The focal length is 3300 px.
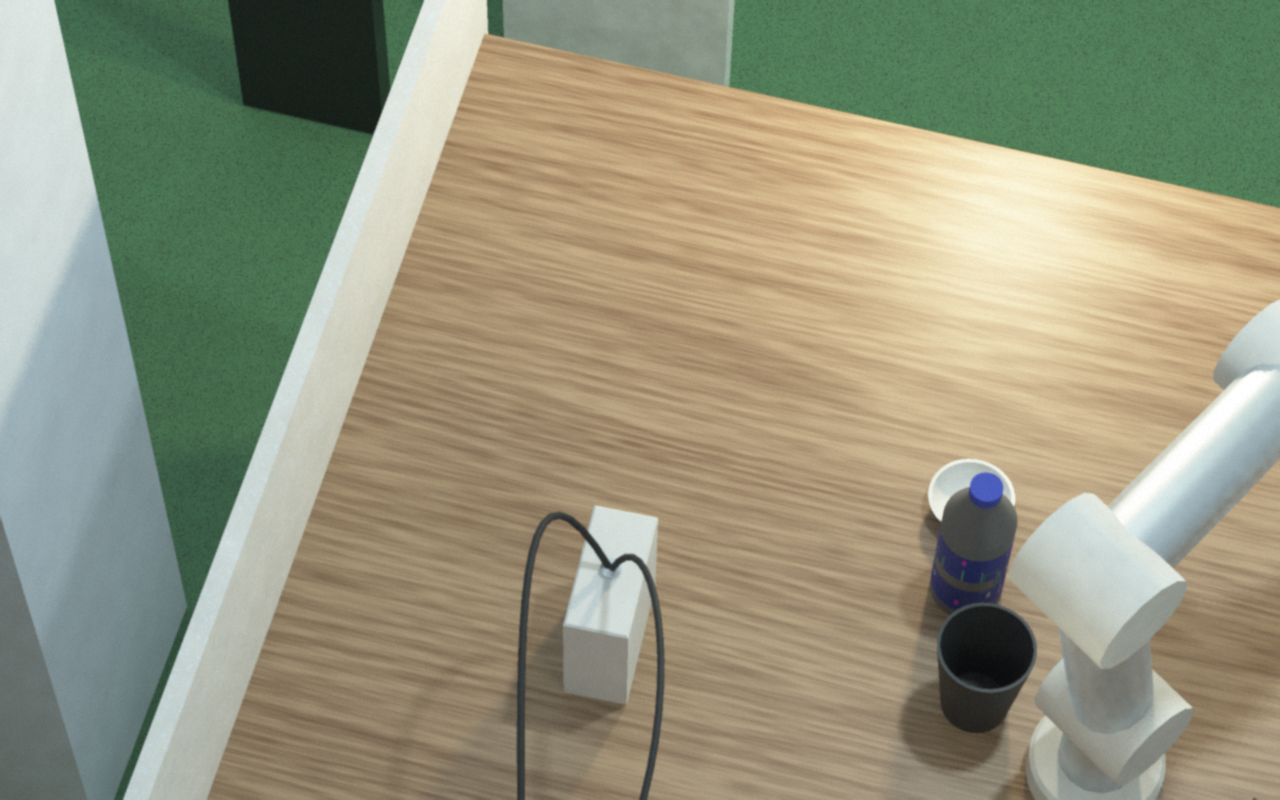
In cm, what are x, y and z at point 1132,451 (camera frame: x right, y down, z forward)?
(47.3, 4.9, 317.1)

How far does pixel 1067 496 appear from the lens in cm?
314.4

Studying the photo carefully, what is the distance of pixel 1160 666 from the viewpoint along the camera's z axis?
3051 millimetres

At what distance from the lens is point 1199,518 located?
8.525 feet

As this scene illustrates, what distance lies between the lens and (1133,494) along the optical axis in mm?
2594

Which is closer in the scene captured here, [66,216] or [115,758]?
[66,216]

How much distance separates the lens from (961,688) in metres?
2.923

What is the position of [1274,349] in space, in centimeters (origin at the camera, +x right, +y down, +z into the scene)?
(52.1, -4.1, 271.0)

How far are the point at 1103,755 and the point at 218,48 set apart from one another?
201.2 centimetres

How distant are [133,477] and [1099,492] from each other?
1097 millimetres

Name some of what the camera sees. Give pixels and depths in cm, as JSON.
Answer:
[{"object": "bottle", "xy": [973, 545], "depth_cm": 295.9}]

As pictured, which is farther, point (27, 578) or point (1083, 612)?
point (27, 578)

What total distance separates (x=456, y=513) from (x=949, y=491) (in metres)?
0.469

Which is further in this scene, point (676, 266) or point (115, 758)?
point (115, 758)

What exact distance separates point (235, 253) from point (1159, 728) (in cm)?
179.1

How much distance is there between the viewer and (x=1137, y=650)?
8.694 feet

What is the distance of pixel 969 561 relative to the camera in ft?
9.777

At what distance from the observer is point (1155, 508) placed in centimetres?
257.9
